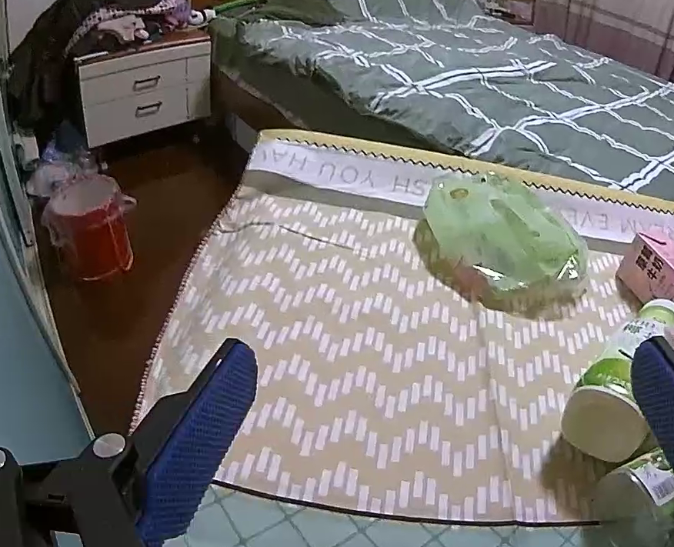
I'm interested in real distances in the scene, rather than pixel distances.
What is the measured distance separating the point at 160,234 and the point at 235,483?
144.7cm

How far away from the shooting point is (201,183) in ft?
5.892

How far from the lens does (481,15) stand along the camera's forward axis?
2.311 m

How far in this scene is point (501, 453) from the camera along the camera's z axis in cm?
25.6

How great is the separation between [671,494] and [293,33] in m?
1.736

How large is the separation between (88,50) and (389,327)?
1783 millimetres

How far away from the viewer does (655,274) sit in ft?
1.110

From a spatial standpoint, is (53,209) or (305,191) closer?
(305,191)

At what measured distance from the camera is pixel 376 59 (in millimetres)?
1388

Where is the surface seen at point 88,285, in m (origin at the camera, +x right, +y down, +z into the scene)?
(-0.788, 0.059, 1.347)

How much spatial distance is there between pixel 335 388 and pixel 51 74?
6.062 feet

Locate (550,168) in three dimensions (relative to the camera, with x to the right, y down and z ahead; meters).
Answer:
(0.443, -0.218, 0.899)

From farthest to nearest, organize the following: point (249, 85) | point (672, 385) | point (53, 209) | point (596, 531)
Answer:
point (249, 85)
point (53, 209)
point (596, 531)
point (672, 385)

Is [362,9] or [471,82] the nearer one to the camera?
[471,82]

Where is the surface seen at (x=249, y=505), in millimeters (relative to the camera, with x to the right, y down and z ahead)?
(-51, 123, 228)

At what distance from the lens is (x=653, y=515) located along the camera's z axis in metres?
0.176

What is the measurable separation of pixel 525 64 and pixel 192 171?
138.1cm

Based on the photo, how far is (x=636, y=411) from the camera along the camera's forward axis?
0.207 meters

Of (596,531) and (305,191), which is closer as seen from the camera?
(596,531)

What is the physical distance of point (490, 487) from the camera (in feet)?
0.785

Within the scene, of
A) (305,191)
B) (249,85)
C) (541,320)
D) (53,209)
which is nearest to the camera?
(541,320)

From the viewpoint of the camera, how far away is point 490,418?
0.276 meters

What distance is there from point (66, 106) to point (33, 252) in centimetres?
62.9
